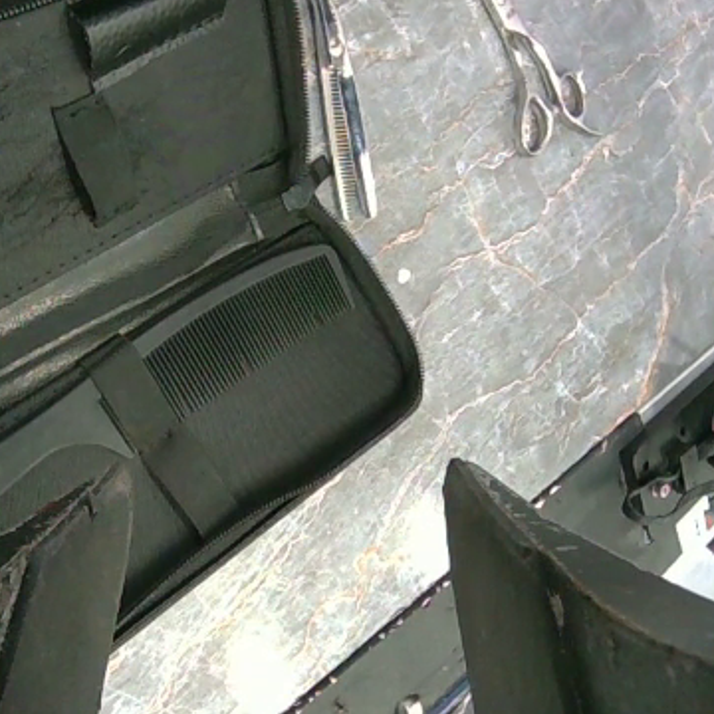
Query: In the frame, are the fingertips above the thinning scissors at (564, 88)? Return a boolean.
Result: False
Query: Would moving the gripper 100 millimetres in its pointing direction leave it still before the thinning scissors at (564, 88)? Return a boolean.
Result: True
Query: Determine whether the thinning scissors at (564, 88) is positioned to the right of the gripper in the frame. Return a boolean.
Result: True
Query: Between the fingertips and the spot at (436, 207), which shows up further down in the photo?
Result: The fingertips
